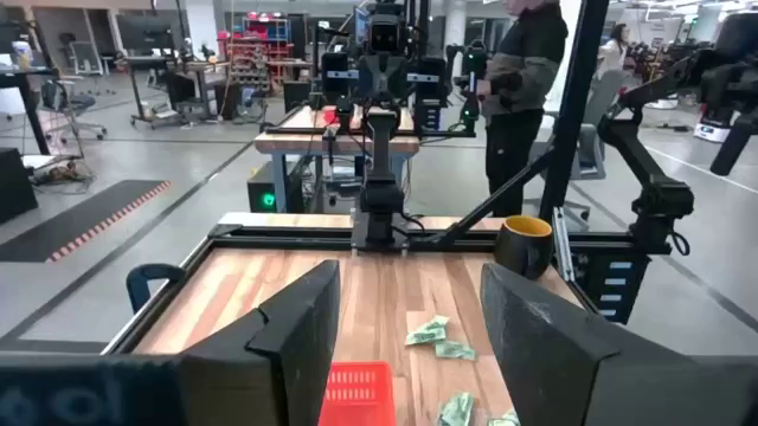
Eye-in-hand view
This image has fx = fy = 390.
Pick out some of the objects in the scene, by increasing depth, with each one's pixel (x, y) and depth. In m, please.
red plastic basket: [357, 393]; 0.468 m
black and yellow mug: [524, 246]; 0.676 m
black computer tower: [262, 195]; 2.299 m
gray office chair: [588, 163]; 2.452 m
black floor mat: [55, 239]; 2.540 m
black computer monitor: [137, 32]; 4.295 m
red shelving rack: [261, 42]; 4.392 m
black computer tower: [227, 98]; 4.857 m
gray office chair: [88, 62]; 4.875 m

